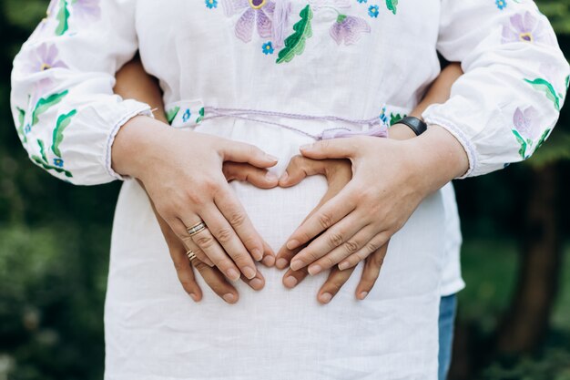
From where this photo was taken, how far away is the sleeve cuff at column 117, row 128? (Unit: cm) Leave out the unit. 103.8
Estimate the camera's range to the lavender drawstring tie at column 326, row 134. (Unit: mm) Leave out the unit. 1050
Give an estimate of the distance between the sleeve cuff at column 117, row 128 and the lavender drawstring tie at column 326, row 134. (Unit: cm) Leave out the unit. 20.1
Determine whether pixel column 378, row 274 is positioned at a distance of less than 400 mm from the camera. no
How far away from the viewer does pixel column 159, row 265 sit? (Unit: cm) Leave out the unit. 107.1
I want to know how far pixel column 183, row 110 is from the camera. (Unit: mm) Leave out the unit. 1101
